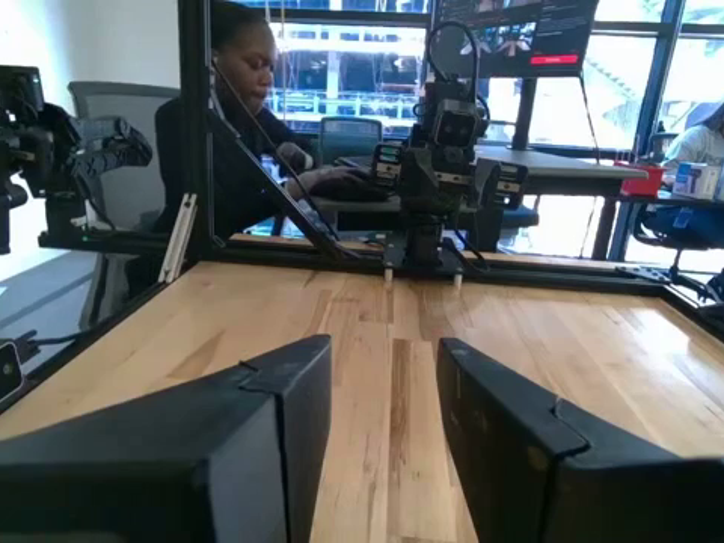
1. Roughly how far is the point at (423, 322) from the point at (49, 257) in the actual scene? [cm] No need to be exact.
My estimate is 330 cm.
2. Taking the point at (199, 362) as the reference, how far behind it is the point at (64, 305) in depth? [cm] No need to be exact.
204 cm farther.
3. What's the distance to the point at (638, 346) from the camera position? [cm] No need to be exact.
About 59 cm.
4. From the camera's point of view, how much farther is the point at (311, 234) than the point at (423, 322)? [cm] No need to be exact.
My estimate is 16 cm.
